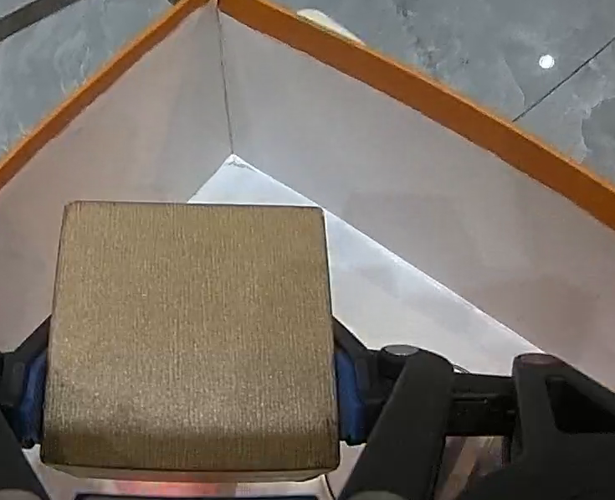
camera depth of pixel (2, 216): 18.2 cm.
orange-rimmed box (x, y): (444, 99)
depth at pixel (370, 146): 23.5 cm.
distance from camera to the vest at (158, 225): Not in the image.
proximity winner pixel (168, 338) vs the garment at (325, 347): Can't see any garment.
